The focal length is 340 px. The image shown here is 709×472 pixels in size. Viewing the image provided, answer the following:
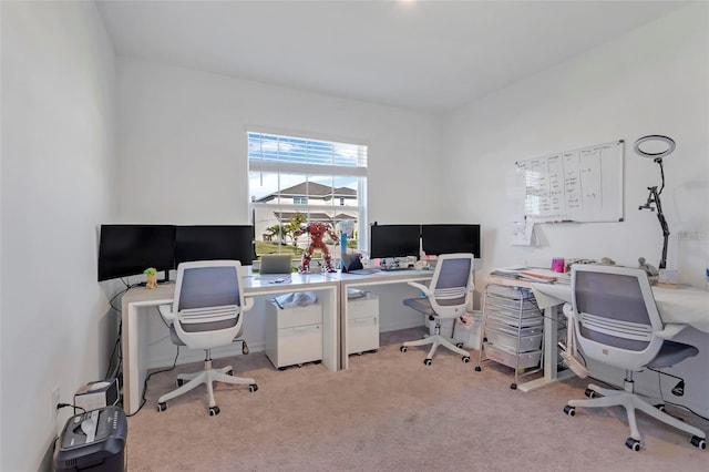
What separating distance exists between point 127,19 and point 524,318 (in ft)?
12.2

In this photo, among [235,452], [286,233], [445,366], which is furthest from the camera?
[286,233]

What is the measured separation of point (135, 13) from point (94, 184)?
3.97 feet

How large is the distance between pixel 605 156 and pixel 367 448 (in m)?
2.82

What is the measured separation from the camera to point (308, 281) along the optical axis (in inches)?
116

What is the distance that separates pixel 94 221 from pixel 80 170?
417mm

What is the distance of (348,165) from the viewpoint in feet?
13.2

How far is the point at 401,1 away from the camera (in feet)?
7.37

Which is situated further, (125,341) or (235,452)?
(125,341)

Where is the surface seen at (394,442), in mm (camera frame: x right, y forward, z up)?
(234, 1999, -1197)

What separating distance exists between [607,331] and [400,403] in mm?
1397

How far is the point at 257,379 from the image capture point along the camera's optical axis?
2.83m

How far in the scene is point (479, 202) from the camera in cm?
399

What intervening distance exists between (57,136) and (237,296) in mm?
1352

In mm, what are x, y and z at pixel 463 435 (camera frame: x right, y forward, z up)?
(651, 2059, -1193)

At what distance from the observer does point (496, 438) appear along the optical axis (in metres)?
2.04

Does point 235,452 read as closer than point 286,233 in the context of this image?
Yes

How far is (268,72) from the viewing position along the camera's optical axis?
326cm

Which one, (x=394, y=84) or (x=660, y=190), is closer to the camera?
(x=660, y=190)

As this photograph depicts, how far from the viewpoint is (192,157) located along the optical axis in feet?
10.6

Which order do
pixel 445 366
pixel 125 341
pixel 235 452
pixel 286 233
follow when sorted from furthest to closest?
pixel 286 233 > pixel 445 366 > pixel 125 341 > pixel 235 452

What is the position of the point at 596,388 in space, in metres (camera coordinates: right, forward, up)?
(1.66, 2.36, -1.04)

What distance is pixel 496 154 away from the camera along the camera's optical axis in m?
3.77
